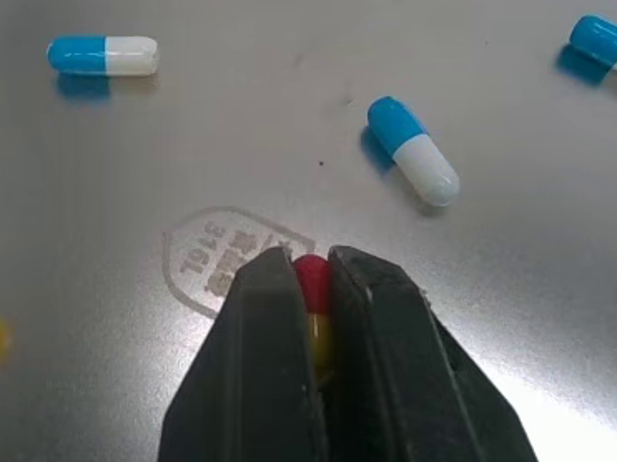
[INFO] depth to the point at 200,58: 12.6cm
[INFO] estimated depth of the point at 208,233: 10.8cm
[INFO] closer to camera (the point at 55,50 vs the point at 389,265): The point at 389,265
